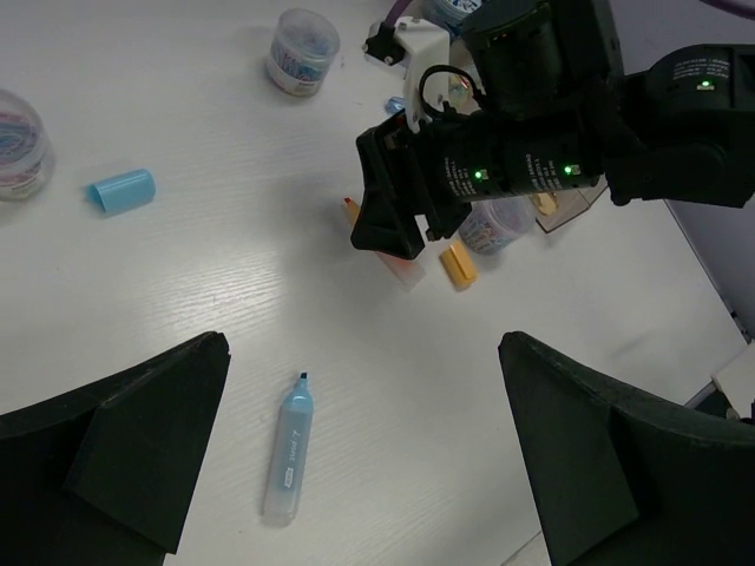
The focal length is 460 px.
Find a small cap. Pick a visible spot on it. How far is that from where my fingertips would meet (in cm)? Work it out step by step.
Where the fingertips would meet: pixel (362, 340), depth ≈ 14.9 cm
Small cap: pixel (126, 191), depth ≈ 33.3 cm
Ahead = object depth - fingertip depth = 33.3 - 14.9 = 18.4 cm
Right of the fingertips ≈ -17.9 cm
Down from the fingertips ≈ -8.8 cm
Total distance = sqrt(ahead^2 + right^2 + down^2) = sqrt(18.4^2 + (-17.9)^2 + (-8.8)^2) = 27.1 cm
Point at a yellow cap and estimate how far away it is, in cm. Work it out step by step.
Pixel: (457, 262)
Edge pixels: (448, 248), (470, 285)
Size in the image = sqrt((470 - 448)^2 + (285 - 248)^2) = 43 px
Physical size ≈ 4.1 cm
Distance from the camera = focal length * physical size / size in the image = 460 * 4.1 / 43 = 43.9 cm
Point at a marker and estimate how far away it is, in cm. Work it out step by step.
Pixel: (297, 409)
Edge pixels: (277, 525), (304, 373)
Size in the image = sqrt((304 - 277)^2 + (525 - 373)^2) = 154 px
Physical size ≈ 10.5 cm
Distance from the camera = focal length * physical size / size in the image = 460 * 10.5 / 154 = 31.4 cm
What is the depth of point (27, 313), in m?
0.29
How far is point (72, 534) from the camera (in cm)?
7.8
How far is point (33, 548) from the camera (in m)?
0.07
